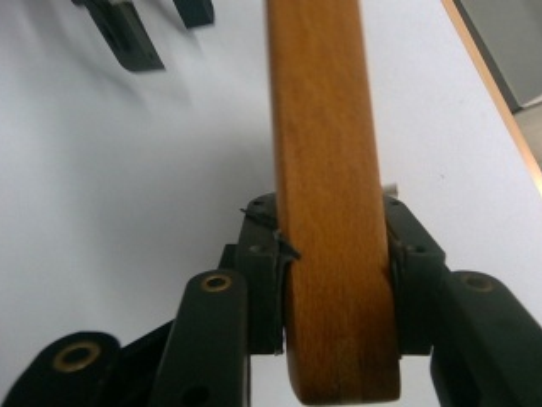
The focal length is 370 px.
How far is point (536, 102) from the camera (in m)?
1.585
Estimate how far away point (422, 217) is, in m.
0.302
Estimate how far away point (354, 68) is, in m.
0.091
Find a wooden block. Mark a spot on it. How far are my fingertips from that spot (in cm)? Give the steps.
Where the fingertips would meet: pixel (321, 224), depth ≈ 11.2 cm
Wooden block: pixel (327, 211), depth ≈ 8.5 cm
Forward = object depth − fingertip depth = 8.5 − 11.2 = -2.7 cm
Right of the fingertips ≈ -0.1 cm
Down from the fingertips ≈ -0.5 cm
Total distance = √(forward² + right² + down²) = √((-2.7)² + (-0.1)² + (-0.5)²) = 2.7 cm
